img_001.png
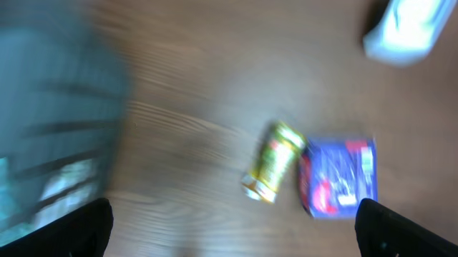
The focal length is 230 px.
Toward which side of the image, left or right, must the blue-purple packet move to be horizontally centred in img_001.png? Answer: left
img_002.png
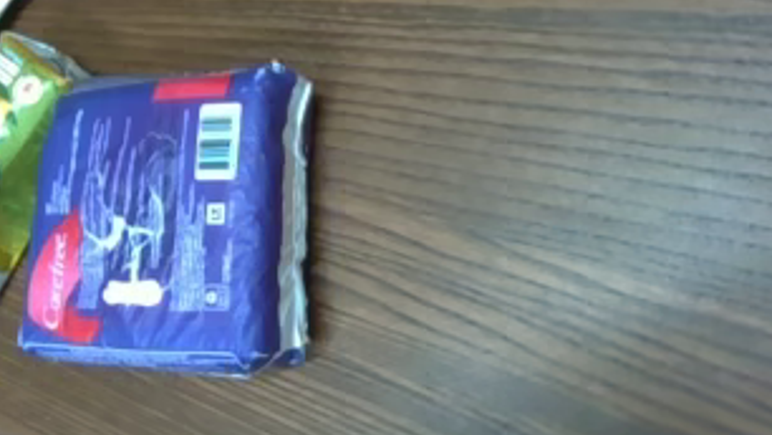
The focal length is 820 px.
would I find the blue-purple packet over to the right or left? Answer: left
